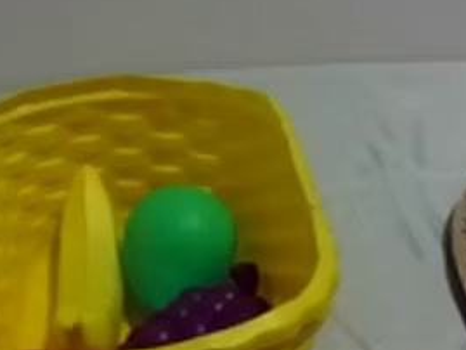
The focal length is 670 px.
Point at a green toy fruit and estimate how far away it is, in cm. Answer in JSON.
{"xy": [181, 227], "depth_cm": 35.7}
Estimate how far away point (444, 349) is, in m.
0.35
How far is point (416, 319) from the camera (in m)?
0.38
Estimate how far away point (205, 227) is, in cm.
36.0
